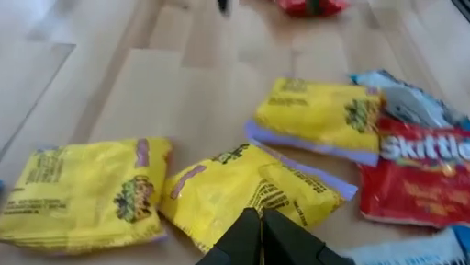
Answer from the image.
Counting pixel columns from the left edge, does the top yellow packet at x=316, y=116 come before the middle column?
A) yes
B) no
Answer: B)
A horizontal line sweeps down the photo from the top edge. Which of the yellow pack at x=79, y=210 or the top yellow packet at x=316, y=116 does it touch first?
A) the yellow pack
B) the top yellow packet
Answer: B)
If a cursor that belongs on the top yellow packet at x=316, y=116 sat on the yellow pack instead, which way would it be off, right or left?
A) right
B) left
Answer: B)
Pulling the yellow pack to centre it in the picture: is the leading edge its right or left side?
A) right
B) left
Answer: A)
